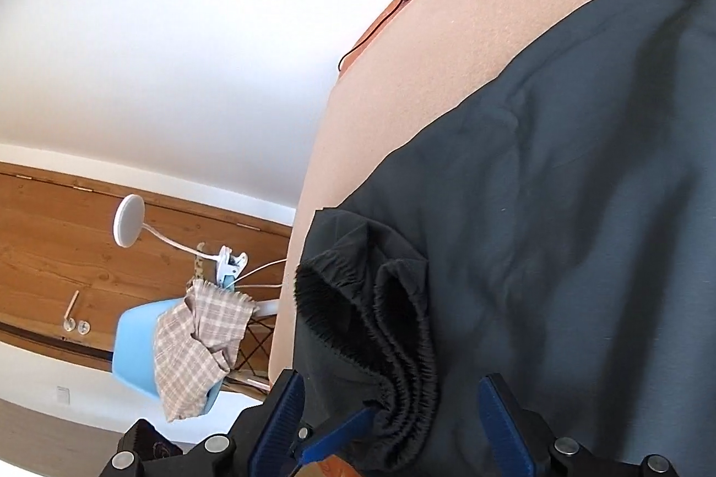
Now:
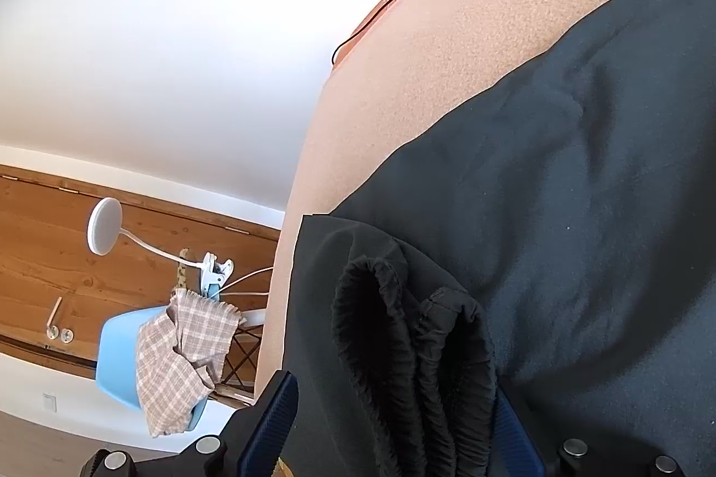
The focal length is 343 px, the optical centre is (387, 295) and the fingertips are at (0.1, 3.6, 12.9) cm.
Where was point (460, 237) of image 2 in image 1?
[433, 221]
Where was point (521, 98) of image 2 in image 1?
[476, 116]
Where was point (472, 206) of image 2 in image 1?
[442, 197]
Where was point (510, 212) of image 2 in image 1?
[467, 200]
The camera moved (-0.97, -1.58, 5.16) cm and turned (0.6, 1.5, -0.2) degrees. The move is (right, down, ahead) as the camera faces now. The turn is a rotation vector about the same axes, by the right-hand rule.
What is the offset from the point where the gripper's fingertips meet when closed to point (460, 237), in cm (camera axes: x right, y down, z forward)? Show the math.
In image 1: (433, 221)
Lens distortion: small
Without the rotation = (433, 221) rotated by (-0.6, -1.5, 0.2) degrees = (424, 225)
Disparity in x = 424 - 460 = -36 px
Pixels from centre = 424 - 387 = 37 px
Depth = (focal length × move right - pixels from centre × move ahead) / disparity = (343 × (-0.97) - 37 × 5.16) / (-36) = (-332.71 - 190.92) / (-36) = -523.63 / (-36) = 14.5 cm
Right of the camera = (x - centre x) × depth / focal length = (460 - 387) × 14.5 / 343 = 3.1 cm
Down from the camera = (y - centre y) × depth / focal length = (237 - 295) × 14.5 / 343 = -2.5 cm
From the fingertips = (right, down, depth) - fingertips = (3.1, -2.5, 14.5) - (0.1, 3.6, 12.9) = (3.0, -6.1, 1.6) cm
Between the fingers? no
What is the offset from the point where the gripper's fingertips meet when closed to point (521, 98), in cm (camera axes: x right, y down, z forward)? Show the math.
In image 1: (476, 116)
Lens distortion: too large to triangulate
Depth ≈ 11.7 cm
Right of the camera ≈ 5.6 cm
Down from the camera ≈ -8.2 cm
From the fingertips = (right, down, depth) - fingertips = (5.6, -8.2, 11.7) - (0.1, 3.6, 12.9) = (5.5, -11.8, -1.2) cm
Between the fingers? no
